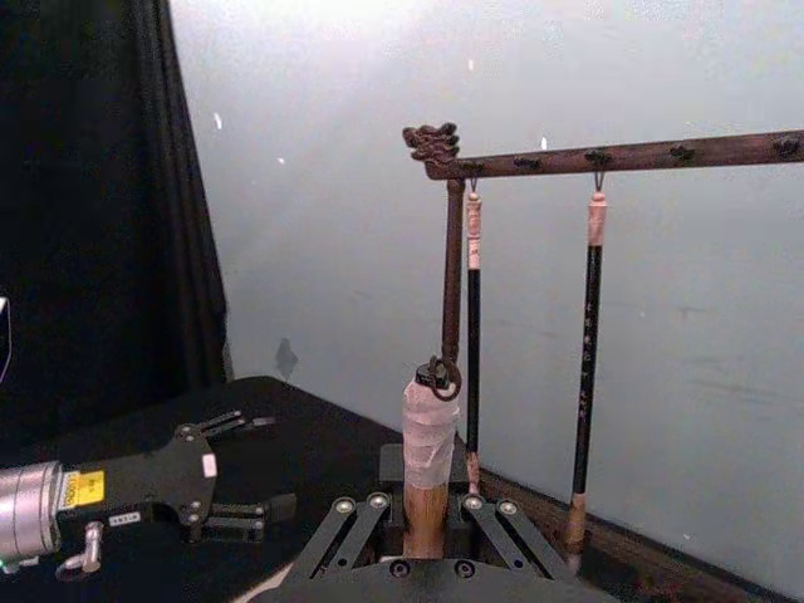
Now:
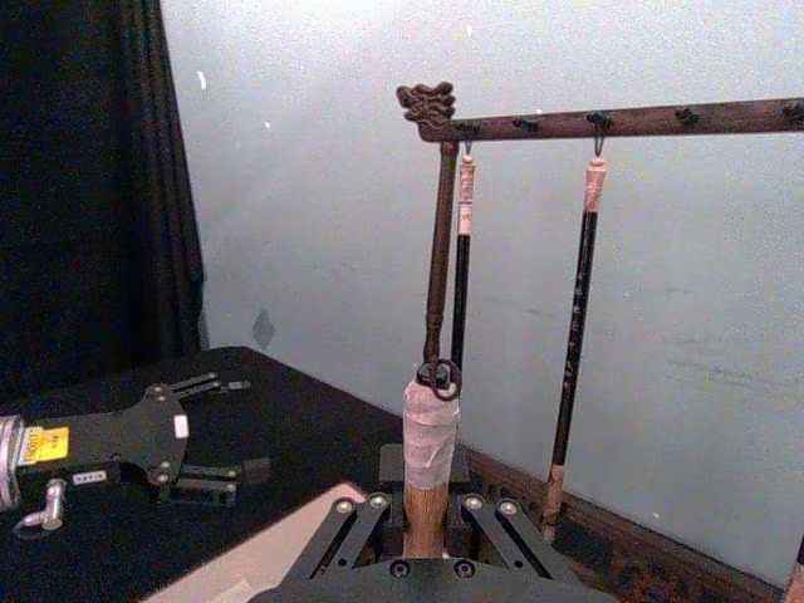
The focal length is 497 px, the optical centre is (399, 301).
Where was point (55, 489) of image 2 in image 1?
[93, 532]
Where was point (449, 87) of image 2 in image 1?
[452, 127]
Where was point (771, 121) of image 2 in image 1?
[764, 154]
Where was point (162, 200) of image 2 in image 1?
[183, 237]
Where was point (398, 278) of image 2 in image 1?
[415, 305]
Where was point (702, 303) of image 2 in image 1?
[718, 322]
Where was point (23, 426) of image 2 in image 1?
[61, 471]
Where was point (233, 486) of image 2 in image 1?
[261, 523]
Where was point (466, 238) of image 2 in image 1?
[476, 272]
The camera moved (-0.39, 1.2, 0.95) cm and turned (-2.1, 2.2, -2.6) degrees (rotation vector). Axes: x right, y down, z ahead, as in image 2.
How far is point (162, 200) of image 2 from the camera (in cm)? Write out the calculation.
In image 1: (183, 237)
Lens distortion: small
Without the rotation = (183, 237) rotated by (2.1, -2.2, 2.6) degrees = (162, 207)
Shift in y = 207 - 200 = 7 px, too small to triangulate
Depth: about 89.4 cm
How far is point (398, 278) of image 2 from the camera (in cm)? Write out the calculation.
In image 1: (415, 305)
Lens distortion: small
Without the rotation = (415, 305) rotated by (2.1, -2.2, 2.6) degrees = (396, 287)
Shift in y = 287 - 278 = 9 px, too small to triangulate
Depth: about 60.8 cm
